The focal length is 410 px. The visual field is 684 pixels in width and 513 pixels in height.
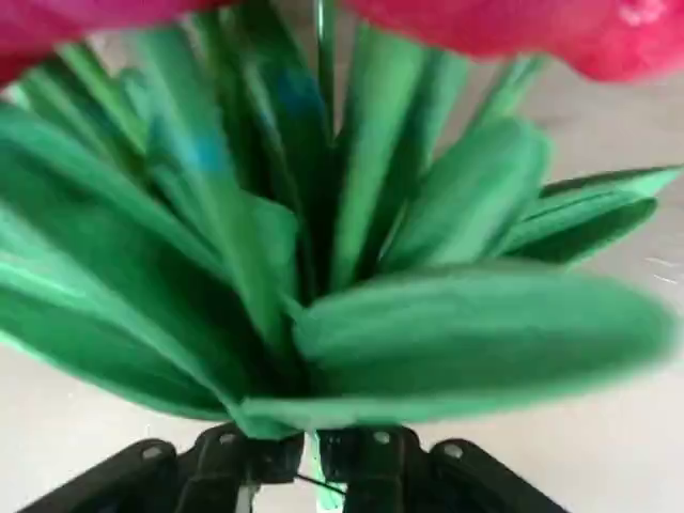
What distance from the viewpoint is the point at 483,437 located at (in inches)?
10.49

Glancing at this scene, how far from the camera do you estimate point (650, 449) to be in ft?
0.894

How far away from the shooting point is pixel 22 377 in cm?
23.3

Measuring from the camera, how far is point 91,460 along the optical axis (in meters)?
0.289

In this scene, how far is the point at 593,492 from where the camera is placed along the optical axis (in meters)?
0.311

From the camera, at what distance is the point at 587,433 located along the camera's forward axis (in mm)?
262

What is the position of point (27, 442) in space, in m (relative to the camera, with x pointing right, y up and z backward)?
(-0.213, -0.122, -0.275)

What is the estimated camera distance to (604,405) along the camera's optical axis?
244mm

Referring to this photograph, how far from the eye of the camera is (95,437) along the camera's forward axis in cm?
27.1

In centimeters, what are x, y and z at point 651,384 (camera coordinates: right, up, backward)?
(17.4, -7.0, -23.2)

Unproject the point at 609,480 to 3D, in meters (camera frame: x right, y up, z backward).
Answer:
(0.193, -0.161, -0.299)

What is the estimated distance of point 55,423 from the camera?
0.262 metres
